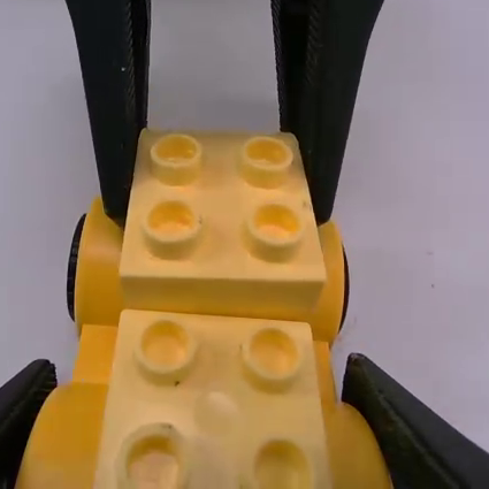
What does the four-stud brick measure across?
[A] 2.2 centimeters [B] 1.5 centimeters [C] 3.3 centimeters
C
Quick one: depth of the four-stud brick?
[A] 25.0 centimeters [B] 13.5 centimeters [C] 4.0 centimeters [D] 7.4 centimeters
D
